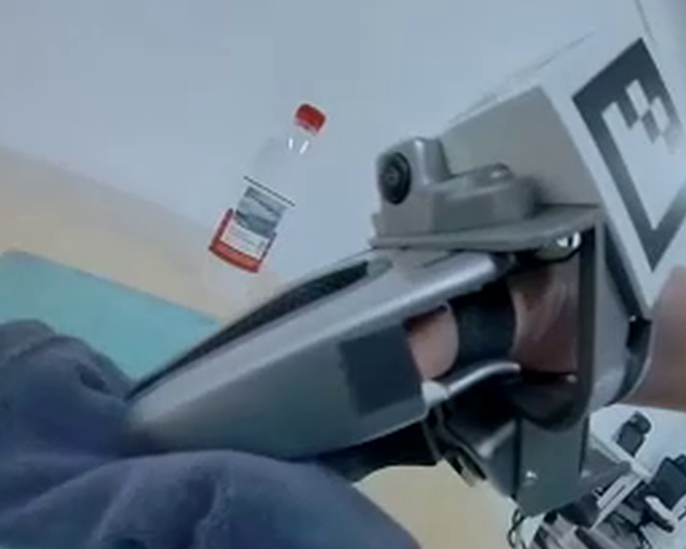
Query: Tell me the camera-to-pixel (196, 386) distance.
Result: 3.4 inches
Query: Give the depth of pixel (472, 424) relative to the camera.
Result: 5.0 inches
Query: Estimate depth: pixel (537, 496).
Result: 4.9 inches
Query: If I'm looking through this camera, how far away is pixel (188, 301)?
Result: 16.0 inches
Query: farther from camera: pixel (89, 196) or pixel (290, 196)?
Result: pixel (89, 196)
